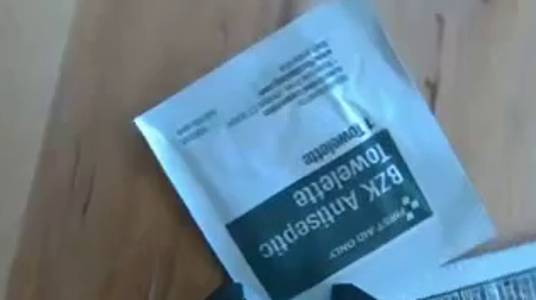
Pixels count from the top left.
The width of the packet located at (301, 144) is 4.9 cm.
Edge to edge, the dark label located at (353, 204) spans 1.8 cm.
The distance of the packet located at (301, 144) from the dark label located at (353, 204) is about 1.5 cm.
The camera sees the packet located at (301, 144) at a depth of 10.2 cm.
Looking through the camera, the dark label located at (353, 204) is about 10.3 cm away.
